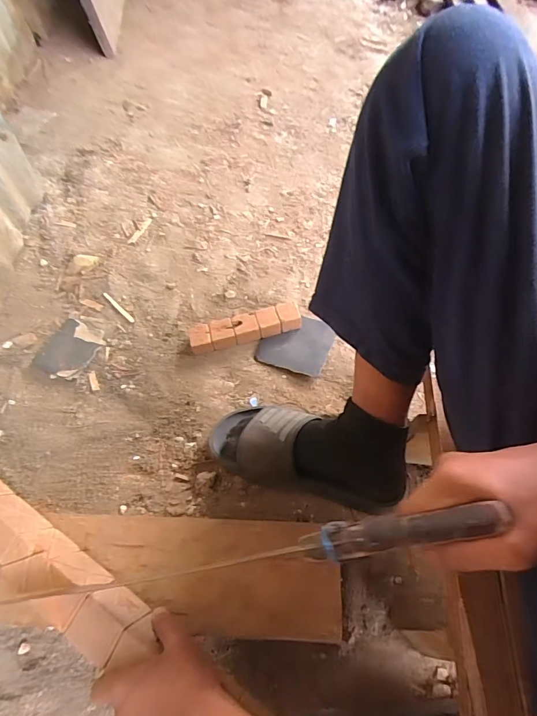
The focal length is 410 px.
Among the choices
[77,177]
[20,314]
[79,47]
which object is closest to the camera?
[20,314]

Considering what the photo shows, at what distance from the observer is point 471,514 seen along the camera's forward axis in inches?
9.90

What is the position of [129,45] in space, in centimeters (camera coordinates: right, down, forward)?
(-40.6, -90.8, 119.5)

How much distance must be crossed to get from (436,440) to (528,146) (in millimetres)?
304

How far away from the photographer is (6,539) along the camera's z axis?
16.27 inches

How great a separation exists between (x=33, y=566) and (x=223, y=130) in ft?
3.25

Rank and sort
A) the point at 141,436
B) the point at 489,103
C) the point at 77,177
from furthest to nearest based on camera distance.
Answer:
the point at 77,177
the point at 141,436
the point at 489,103

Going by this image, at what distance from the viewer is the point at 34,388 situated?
2.085 feet

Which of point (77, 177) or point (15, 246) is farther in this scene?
point (77, 177)

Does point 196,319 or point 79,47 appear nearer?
point 196,319

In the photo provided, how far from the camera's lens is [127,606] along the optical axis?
1.267ft

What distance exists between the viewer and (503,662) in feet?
1.13

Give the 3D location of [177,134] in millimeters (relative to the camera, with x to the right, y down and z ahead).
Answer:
(-223, -548, 1006)

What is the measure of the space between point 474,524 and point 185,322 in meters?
0.57

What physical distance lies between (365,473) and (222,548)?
187 millimetres

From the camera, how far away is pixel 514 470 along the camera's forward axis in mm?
257

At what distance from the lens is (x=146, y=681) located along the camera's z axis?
0.33m

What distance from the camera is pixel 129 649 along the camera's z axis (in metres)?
0.35

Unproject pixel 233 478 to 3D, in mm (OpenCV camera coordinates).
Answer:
(-48, 166, 565)

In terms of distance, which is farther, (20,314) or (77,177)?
(77,177)

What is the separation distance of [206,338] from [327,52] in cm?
108.9

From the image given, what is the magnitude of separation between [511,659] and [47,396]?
642mm

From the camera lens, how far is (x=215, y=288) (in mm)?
760
